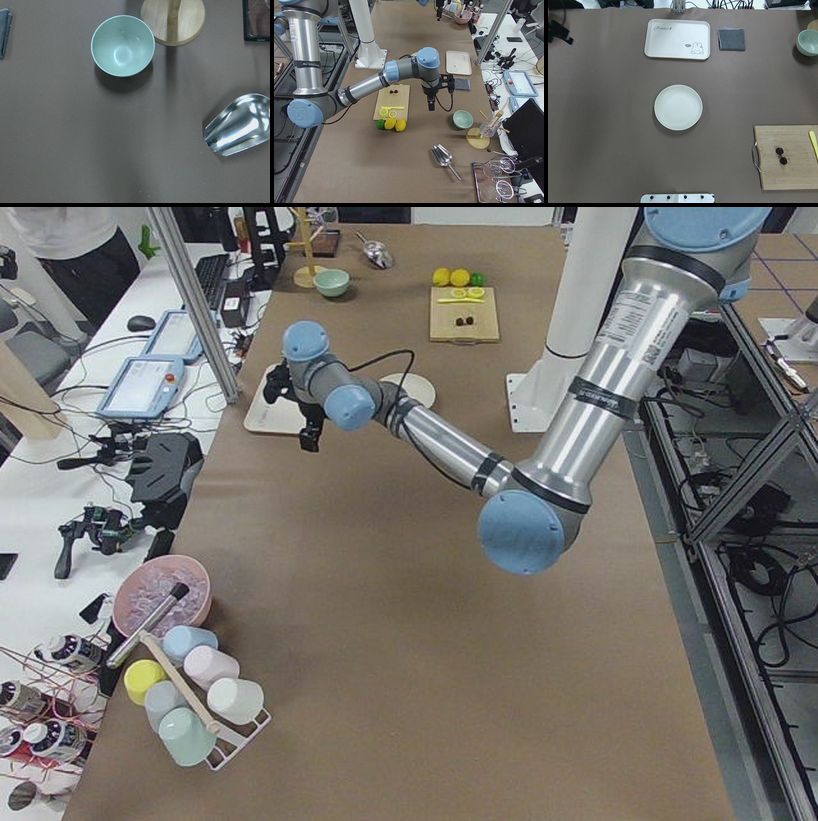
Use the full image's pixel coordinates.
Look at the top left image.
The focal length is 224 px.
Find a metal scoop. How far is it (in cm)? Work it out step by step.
Pixel: (240, 126)
Endpoints: (238, 98), (256, 145)
Size in the image = sqrt((256 - 238)^2 + (145 - 98)^2) = 50 px
True size ≈ 10.0 cm
Depth = focal length * true size / size in the image = 224 * 10.0 / 50 = 44.8 cm
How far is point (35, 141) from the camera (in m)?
0.503
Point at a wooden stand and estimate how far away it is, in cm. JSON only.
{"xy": [172, 14], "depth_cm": 50.5}
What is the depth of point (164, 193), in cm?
46.5
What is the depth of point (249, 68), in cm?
49.4
